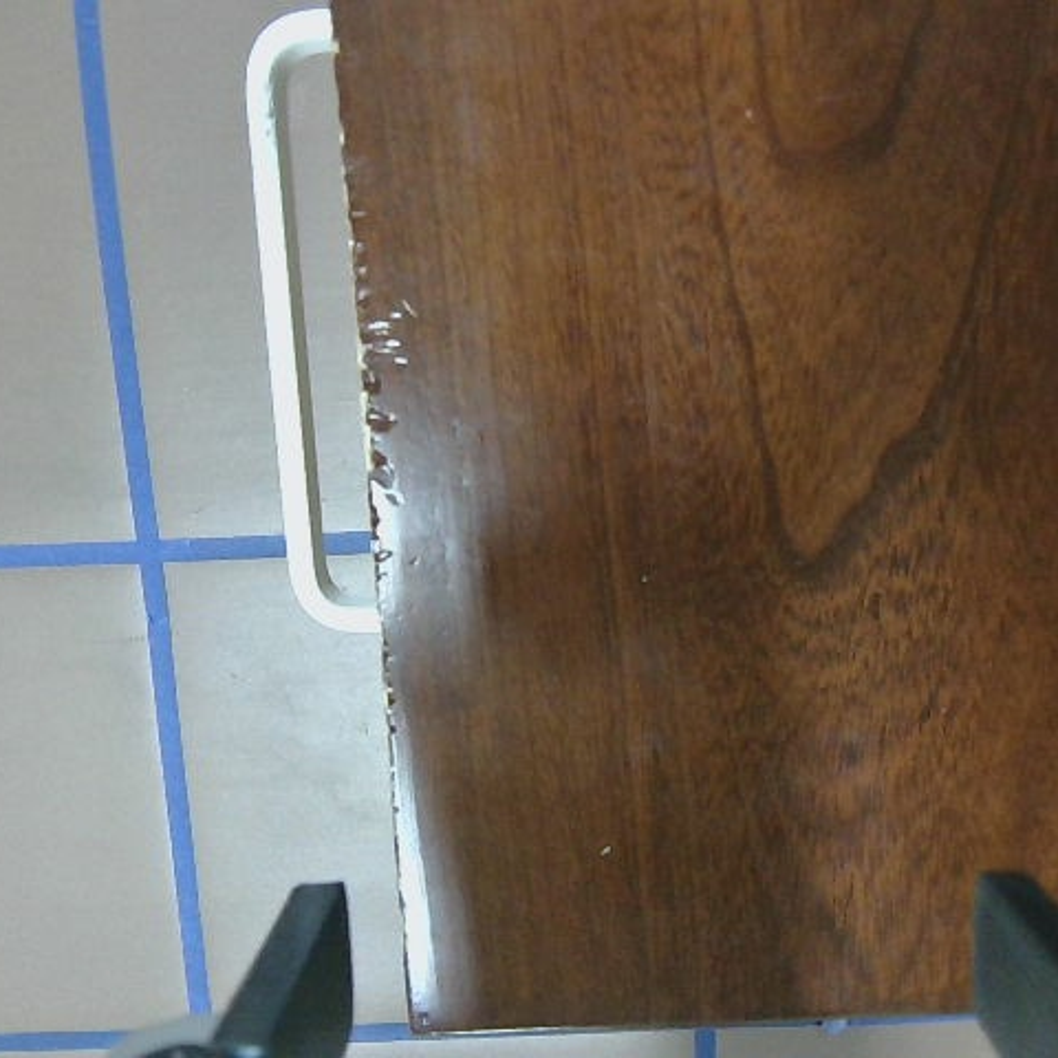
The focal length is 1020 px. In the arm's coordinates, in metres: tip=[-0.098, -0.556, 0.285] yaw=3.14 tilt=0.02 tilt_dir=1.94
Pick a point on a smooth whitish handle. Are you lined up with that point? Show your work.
Smooth whitish handle: pixel (300, 34)
Spot straight below the gripper: (627, 734)
Offset right in the image ≈ -0.078 m
Offset up in the image ≈ 0.172 m
Image right, in the arm's axes = (cos(yaw), sin(yaw)) = (cos(3.14), sin(3.14)) = (-1.000, 0.002)
Image up, in the arm's axes = (-sin(yaw), cos(yaw)) = (-0.002, -1.000)
Move = offset right × image right + offset up × image up = -0.078 × (-1.000, 0.002) + 0.172 × (-0.002, -1.000) = (0.078, -0.172) m
Goal = tip + move = (-0.098, -0.556) + (0.078, -0.172) = (-0.020, -0.728) m
Length of the move = √(0.078² + (-0.172)²) = 0.189 m
Lined up (within 0.02 m)? 0.189 ≥ 0.02, so no
